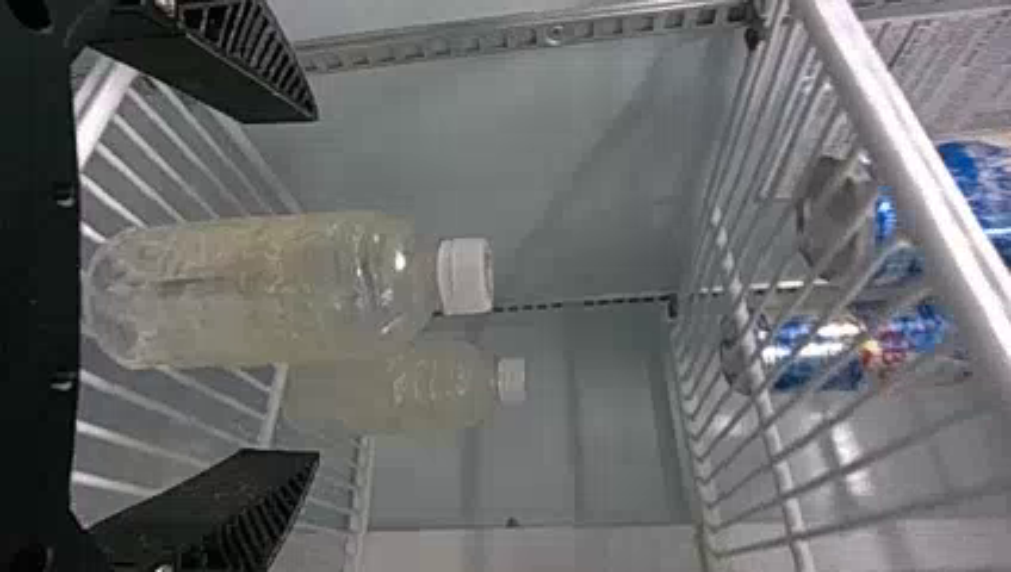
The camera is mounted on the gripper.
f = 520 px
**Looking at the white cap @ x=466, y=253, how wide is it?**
2.2 cm

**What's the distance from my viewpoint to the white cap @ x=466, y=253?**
19.8 cm

